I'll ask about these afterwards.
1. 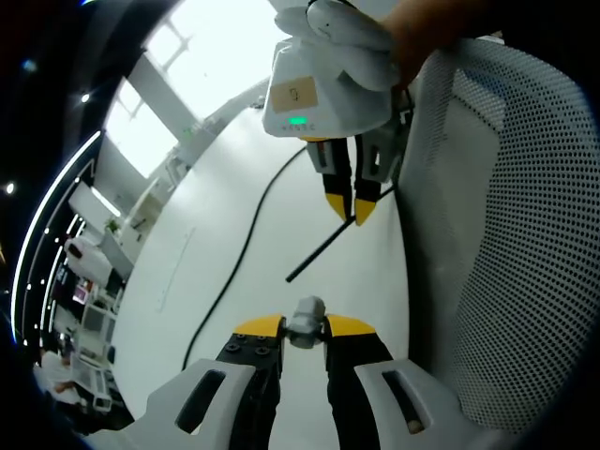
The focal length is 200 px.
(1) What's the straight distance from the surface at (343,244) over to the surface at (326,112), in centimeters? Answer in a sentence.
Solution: Taking depth into account, the surface at (343,244) and the surface at (326,112) are 22.2 cm apart.
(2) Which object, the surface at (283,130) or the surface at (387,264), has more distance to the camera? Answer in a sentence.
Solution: From the camera's viewpoint, the farther of the surface at (283,130) and the surface at (387,264) is the surface at (387,264).
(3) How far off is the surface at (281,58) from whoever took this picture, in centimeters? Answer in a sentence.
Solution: The surface at (281,58) is at a depth of 6.9 cm.
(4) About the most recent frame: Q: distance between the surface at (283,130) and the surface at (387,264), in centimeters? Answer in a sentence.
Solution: Going straight from the surface at (283,130) to the surface at (387,264) covers 20.4 cm.
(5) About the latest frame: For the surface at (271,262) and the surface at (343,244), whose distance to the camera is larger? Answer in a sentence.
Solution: Between the surface at (271,262) and the surface at (343,244), the more distant from the lens is the surface at (271,262).
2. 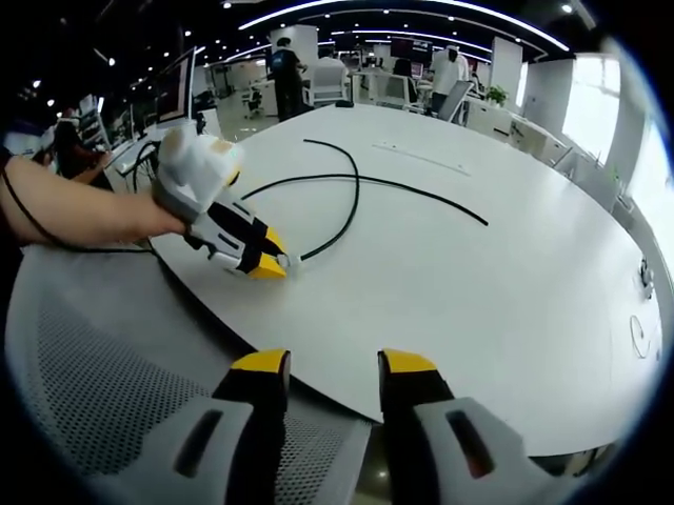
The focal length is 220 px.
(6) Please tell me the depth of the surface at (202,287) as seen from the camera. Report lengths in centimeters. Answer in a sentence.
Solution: The z-distance from the camera to the surface at (202,287) is 27.7 cm.
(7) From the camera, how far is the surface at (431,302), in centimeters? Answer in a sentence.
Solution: The camera sees the surface at (431,302) at a depth of 25.6 cm.
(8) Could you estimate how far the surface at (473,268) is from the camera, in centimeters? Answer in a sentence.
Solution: Along the camera's viewing axis, the surface at (473,268) is 28.6 cm out.
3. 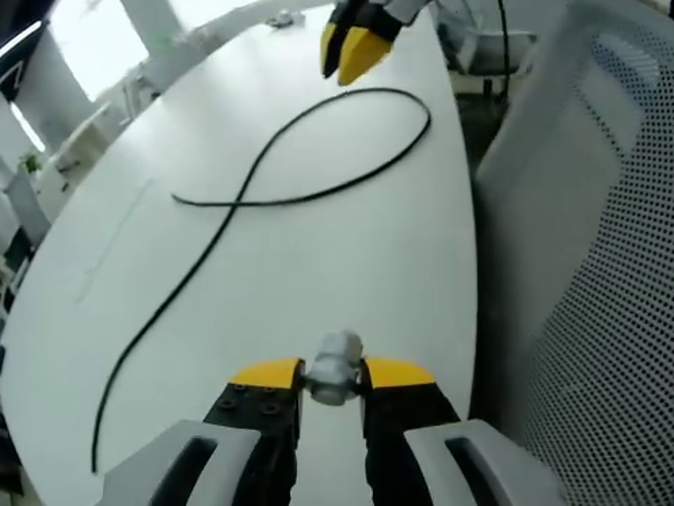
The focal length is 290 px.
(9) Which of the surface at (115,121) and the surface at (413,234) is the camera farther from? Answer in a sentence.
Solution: As for the surface at (115,121) and the surface at (413,234), the farther away is the surface at (115,121).
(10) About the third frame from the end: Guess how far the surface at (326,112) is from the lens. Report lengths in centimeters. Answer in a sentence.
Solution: The surface at (326,112) has a depth from the camera of 7.6 cm.
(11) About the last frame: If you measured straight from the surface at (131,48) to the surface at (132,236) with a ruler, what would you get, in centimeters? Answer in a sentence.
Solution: The surface at (131,48) and the surface at (132,236) sit about 296.4 cm from each other.
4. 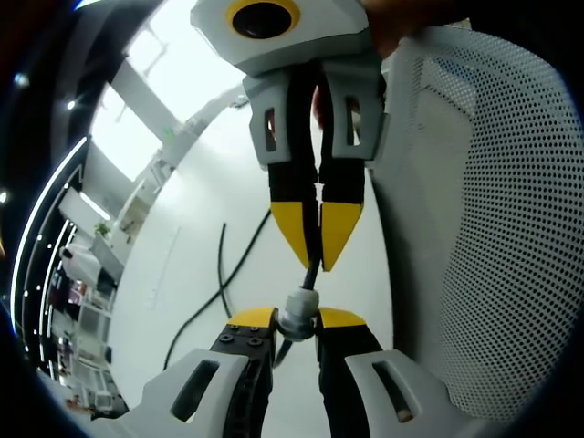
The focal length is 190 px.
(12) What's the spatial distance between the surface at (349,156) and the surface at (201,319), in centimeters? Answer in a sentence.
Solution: From the surface at (349,156) to the surface at (201,319) it is 35.9 cm.
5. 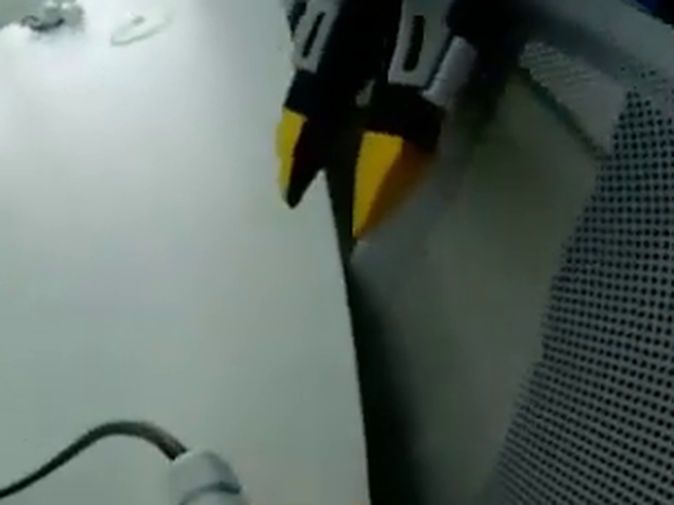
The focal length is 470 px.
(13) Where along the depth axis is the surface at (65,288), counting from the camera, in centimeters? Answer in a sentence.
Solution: Relative to the camera, the surface at (65,288) sits at a depth of 35.3 cm.
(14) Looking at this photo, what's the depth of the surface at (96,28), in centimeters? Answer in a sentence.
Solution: The camera depth at the surface at (96,28) is 99.0 cm.
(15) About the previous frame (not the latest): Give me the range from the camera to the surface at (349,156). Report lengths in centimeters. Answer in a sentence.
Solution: The surface at (349,156) lies at roughly 8.8 cm from the camera.
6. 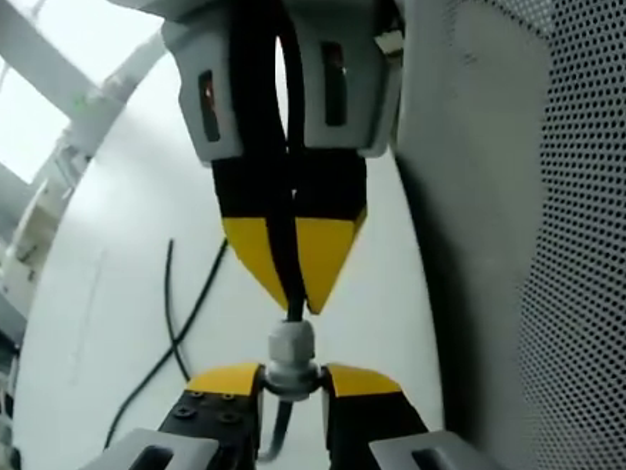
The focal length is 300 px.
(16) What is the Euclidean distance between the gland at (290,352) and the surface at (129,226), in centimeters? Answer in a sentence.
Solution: The estimated distance from the surface at (129,226) to the gland at (290,352) is 52.0 cm.
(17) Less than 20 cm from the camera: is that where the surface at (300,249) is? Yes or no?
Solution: Yes.
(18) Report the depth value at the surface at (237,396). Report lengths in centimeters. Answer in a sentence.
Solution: The distance from the camera to the surface at (237,396) is 8.0 cm.
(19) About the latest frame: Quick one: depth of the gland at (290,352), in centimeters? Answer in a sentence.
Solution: From where the picture was taken, the gland at (290,352) is about 11.2 cm away.
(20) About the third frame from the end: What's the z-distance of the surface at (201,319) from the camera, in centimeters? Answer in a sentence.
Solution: From the lens, the surface at (201,319) is about 29.5 cm away.
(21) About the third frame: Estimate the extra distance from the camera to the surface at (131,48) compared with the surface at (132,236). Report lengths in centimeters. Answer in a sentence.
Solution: Along the viewing axis, the surface at (131,48) lies beyond the surface at (132,236) by 136.0 cm.
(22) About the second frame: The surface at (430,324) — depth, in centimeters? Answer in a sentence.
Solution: The camera depth at the surface at (430,324) is 23.7 cm.
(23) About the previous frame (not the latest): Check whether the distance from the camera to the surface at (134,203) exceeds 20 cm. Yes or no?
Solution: Yes.
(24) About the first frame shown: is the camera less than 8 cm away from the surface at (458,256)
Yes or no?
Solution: No.
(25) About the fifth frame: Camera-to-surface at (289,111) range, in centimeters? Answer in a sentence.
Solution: Looking through the camera, the surface at (289,111) is about 23.0 cm away.
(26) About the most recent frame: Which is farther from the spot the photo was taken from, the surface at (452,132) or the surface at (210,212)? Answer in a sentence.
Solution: From the camera's viewpoint, the farther of the surface at (452,132) and the surface at (210,212) is the surface at (210,212).
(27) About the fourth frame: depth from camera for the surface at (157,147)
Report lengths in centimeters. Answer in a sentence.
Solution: The z-distance from the camera to the surface at (157,147) is 225.3 cm.
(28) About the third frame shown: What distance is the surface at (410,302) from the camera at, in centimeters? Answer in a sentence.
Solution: Along the camera's viewing axis, the surface at (410,302) is 22.9 cm out.
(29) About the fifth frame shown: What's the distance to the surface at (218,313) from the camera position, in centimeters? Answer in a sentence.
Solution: The surface at (218,313) sits 32.7 cm from the camera.
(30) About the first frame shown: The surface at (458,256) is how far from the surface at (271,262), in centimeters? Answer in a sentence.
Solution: The estimated distance from the surface at (458,256) to the surface at (271,262) is 27.3 cm.
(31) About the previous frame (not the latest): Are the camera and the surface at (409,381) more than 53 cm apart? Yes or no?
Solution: No.
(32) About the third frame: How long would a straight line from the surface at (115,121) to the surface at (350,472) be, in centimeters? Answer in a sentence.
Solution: A straight line from the surface at (115,121) to the surface at (350,472) would be 323.4 cm long.
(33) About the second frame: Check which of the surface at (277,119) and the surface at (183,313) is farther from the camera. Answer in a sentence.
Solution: Of the surface at (277,119) and the surface at (183,313), the more distant from the viewpoint is the surface at (277,119).
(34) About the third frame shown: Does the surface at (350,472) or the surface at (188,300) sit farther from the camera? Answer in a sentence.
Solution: For the surface at (350,472) versus the surface at (188,300), the deeper object is the surface at (188,300).
